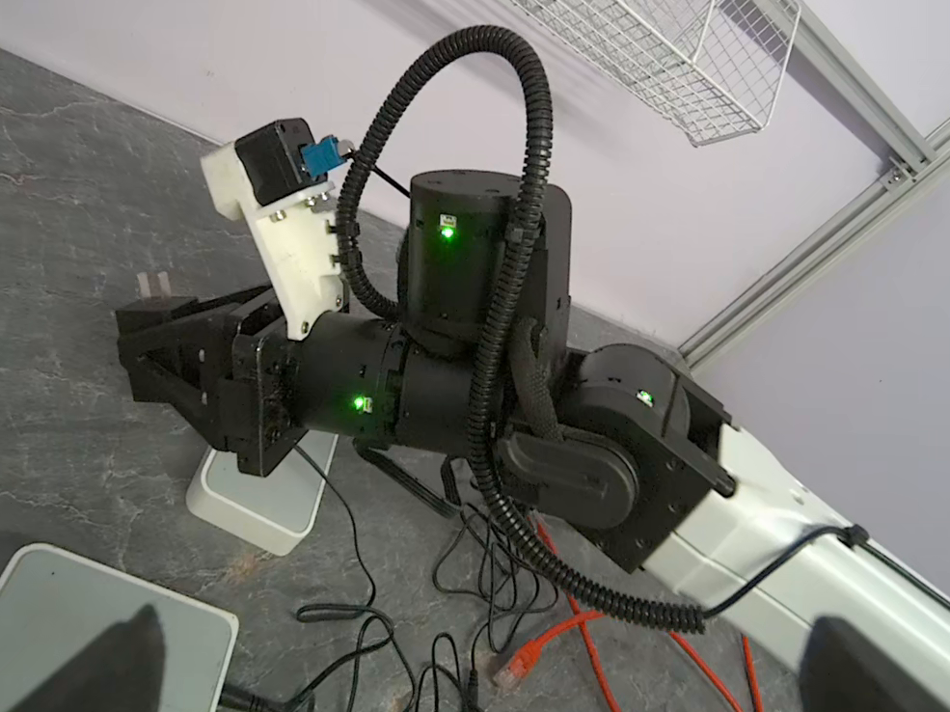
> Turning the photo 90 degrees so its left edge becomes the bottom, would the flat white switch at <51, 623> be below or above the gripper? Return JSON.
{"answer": "below"}
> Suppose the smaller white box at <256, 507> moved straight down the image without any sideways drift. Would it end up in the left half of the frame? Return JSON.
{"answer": "yes"}
